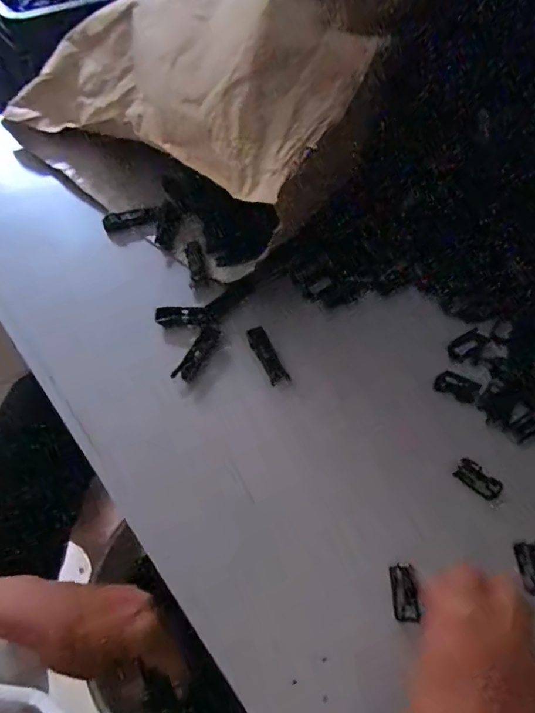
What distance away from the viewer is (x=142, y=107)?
519 millimetres

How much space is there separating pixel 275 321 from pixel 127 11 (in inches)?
16.41

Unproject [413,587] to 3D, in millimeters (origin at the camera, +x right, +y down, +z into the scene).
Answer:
(114, 180, 364)

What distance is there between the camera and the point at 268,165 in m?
0.382

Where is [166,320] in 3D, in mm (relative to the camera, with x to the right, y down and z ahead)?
(-104, -37, 481)

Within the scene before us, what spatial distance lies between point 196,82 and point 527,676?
0.607m

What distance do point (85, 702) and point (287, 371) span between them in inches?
14.89

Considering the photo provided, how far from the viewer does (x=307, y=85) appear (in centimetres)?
40.8

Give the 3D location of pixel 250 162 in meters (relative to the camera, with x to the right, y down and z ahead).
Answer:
(-0.014, -0.163, 0.391)

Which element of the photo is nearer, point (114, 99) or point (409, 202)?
point (409, 202)

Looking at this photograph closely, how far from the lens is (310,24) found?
39.8cm

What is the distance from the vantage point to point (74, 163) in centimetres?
58.4

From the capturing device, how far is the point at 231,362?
474mm

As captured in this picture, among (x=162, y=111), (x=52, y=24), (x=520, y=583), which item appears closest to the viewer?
(x=520, y=583)

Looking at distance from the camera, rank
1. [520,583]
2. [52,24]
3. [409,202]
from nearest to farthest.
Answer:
[520,583]
[409,202]
[52,24]

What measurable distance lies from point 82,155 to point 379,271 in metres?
0.394

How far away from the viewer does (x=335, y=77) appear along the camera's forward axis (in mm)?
410

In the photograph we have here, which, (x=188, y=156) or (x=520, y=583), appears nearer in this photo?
(x=520, y=583)

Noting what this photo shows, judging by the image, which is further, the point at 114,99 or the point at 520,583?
the point at 114,99

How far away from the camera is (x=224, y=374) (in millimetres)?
469

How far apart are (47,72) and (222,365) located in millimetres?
481

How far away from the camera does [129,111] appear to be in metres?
0.541

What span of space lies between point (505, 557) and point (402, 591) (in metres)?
0.102
